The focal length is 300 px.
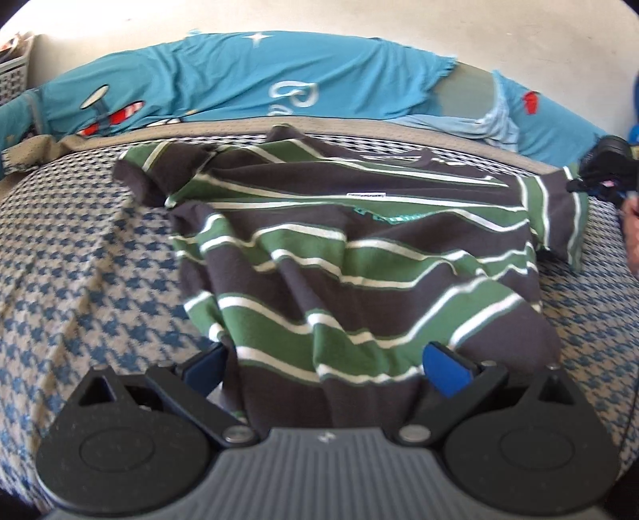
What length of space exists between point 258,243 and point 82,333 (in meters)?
0.143

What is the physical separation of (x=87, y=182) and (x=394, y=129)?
47.3cm

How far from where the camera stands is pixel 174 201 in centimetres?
22.1

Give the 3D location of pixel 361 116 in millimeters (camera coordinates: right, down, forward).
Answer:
(58, -266, 445)

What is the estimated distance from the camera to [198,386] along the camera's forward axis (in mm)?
102

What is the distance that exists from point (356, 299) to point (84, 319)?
190 mm

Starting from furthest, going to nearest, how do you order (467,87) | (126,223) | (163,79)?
(467,87) > (163,79) > (126,223)

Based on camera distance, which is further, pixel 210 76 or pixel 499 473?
pixel 210 76

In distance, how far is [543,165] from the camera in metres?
0.477

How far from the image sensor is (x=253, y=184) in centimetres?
24.0

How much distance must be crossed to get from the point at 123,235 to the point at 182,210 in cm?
7.2

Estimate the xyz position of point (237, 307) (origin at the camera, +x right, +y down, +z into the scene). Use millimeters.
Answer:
(-47, 16, 150)

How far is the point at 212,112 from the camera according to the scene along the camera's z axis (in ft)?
1.350

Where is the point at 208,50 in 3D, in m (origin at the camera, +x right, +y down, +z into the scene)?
(-0.200, -0.380, 0.366)

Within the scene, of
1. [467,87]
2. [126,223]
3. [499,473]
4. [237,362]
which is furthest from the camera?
[467,87]

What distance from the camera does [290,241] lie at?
0.624 feet

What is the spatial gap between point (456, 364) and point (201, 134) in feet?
1.546

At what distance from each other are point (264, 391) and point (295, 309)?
1.89 inches

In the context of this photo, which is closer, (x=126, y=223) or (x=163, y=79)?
(x=126, y=223)

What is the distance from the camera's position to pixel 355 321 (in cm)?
16.2

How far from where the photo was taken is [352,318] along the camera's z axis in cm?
16.2

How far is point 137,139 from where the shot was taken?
389 millimetres

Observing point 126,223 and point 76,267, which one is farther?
point 126,223
